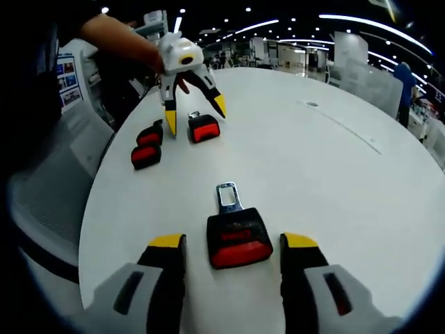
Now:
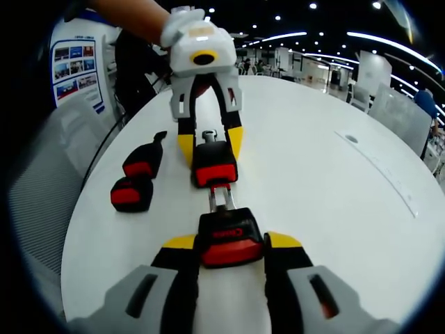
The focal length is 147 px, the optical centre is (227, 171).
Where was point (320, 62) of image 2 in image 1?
[296, 47]
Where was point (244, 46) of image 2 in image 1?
[218, 40]
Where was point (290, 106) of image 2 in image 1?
[261, 89]
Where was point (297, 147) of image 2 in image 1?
[263, 114]
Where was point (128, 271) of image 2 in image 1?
[148, 201]
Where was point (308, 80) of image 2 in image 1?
[286, 66]
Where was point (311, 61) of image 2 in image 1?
[287, 47]
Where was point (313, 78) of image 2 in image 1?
[290, 63]
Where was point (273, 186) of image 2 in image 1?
[244, 136]
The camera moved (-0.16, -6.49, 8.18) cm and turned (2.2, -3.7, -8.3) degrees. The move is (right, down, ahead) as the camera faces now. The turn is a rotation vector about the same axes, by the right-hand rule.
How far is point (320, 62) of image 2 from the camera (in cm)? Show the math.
In image 1: (296, 47)
Lens distortion: too large to triangulate
Estimated depth ≈ 379.9 cm
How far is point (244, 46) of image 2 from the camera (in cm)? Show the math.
In image 1: (218, 40)
Lens distortion: too large to triangulate
Estimated depth ≈ 446.9 cm
